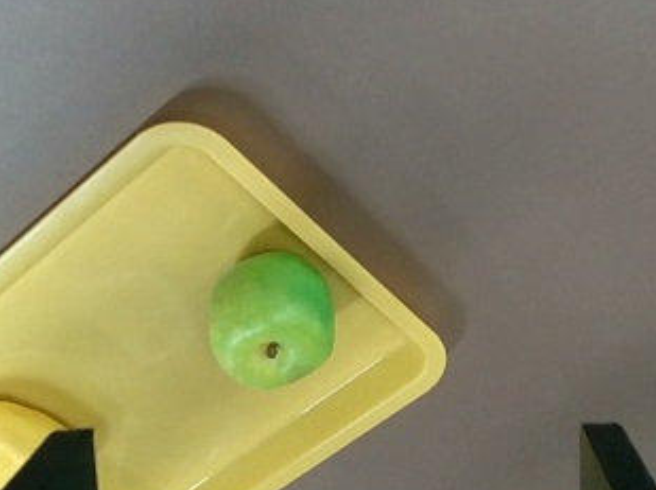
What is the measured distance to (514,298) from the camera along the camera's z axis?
57.4 centimetres

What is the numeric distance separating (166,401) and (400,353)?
0.17 meters

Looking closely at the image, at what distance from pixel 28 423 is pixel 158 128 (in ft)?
0.86

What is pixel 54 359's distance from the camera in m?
0.60

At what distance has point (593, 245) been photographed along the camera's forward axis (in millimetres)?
548

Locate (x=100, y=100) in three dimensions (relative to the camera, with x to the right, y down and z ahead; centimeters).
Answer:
(-13.4, -8.6, 49.2)

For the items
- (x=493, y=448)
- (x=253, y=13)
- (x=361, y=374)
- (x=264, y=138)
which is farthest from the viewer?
(x=493, y=448)

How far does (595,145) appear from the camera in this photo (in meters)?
0.51

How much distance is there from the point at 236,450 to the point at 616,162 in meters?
0.35

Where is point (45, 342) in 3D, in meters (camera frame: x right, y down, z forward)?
(-0.192, 0.065, 0.590)

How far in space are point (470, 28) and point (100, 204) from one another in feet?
0.82

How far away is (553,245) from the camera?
54.9cm

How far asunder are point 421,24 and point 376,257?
166 millimetres

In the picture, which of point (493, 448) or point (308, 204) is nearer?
point (308, 204)

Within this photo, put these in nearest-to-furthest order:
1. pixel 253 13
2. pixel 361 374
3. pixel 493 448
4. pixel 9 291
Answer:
pixel 253 13 < pixel 9 291 < pixel 361 374 < pixel 493 448

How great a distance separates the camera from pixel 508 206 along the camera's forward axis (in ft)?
1.74

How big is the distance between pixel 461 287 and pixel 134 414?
0.844 ft

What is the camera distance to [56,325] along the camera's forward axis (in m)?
0.58

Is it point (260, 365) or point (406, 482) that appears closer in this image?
point (260, 365)

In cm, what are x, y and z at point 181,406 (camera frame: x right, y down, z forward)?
(-10.5, 11.5, 62.6)

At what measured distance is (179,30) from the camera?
0.47 metres

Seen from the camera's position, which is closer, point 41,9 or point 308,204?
point 41,9

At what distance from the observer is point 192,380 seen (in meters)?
0.61
